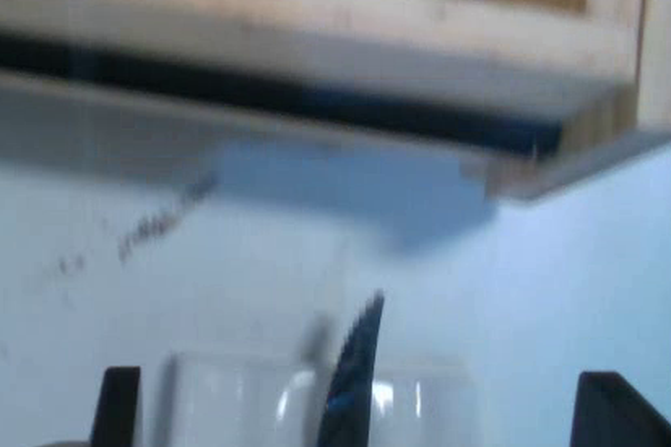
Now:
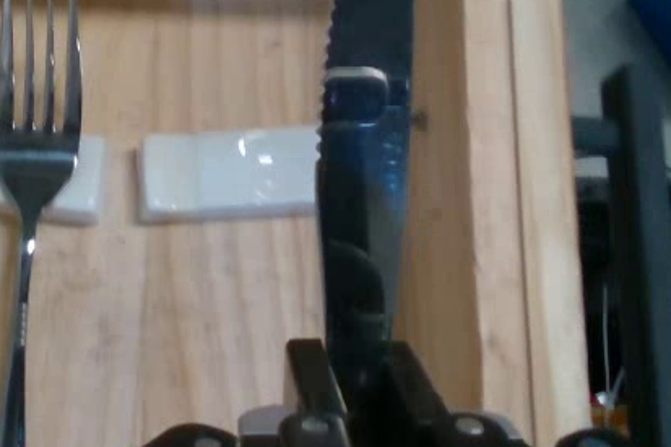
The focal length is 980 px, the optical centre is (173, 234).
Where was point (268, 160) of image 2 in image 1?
out of view
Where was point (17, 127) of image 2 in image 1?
out of view
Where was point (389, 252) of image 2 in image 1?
moved
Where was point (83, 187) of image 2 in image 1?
out of view
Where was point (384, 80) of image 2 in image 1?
moved
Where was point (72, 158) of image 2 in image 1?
out of view
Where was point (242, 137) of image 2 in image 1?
out of view
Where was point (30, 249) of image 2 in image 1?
out of view
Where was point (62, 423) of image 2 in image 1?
out of view
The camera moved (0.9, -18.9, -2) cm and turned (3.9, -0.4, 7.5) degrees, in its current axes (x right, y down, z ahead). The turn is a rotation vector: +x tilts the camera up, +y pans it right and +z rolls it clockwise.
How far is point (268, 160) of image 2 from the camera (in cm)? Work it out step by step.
In image 1: out of view, so can't triangulate
Depth ≈ 37.8 cm
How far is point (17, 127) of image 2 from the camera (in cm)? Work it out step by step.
In image 1: out of view, so can't triangulate
Depth ≈ 37.3 cm
